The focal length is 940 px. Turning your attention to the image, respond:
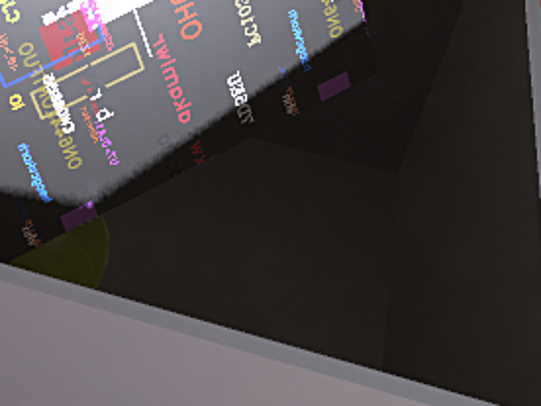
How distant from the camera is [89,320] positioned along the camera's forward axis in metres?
0.207

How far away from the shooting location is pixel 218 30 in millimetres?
321

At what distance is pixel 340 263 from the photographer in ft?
1.491

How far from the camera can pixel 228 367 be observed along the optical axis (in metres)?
0.210

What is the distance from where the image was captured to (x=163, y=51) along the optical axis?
1.033ft

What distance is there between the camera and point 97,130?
0.316 metres

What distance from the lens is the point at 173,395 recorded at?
0.221m

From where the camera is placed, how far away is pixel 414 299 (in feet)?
1.263
